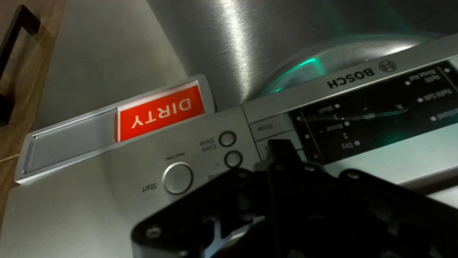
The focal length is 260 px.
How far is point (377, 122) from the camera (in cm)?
17.8
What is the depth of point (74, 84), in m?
0.283
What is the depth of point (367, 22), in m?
0.246
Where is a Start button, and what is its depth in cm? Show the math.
Position in the image: (177, 177)
Opposite edges: (162, 182), (192, 175)
Size in the image = sqrt((192 - 162)^2 + (182 - 175)^2) = 31 px
Physical size ≈ 2.3 cm
Distance from the camera = focal length * physical size / size in the image = 260 * 2.3 / 31 = 19.3 cm
